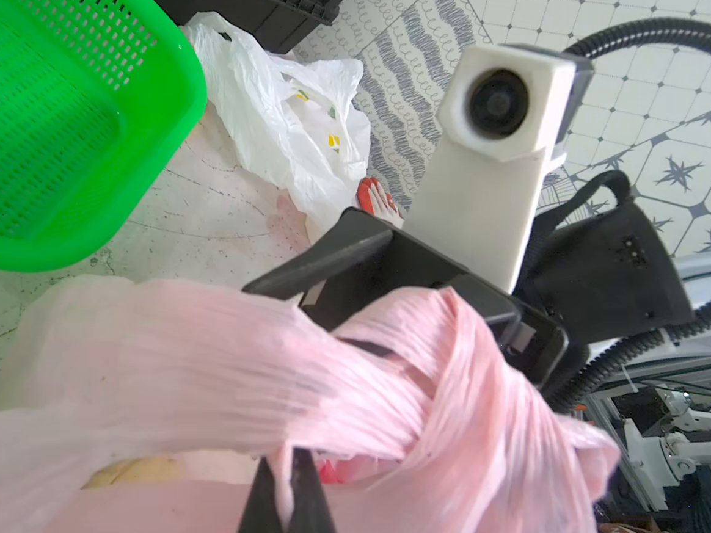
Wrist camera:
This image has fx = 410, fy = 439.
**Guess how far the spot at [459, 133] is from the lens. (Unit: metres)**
about 0.159 m

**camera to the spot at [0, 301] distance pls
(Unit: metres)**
about 0.252 m

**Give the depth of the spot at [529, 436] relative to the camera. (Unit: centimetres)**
about 12.5 cm

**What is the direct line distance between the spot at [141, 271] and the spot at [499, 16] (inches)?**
about 24.4 in

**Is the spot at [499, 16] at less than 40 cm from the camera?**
no

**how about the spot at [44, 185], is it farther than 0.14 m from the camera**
yes

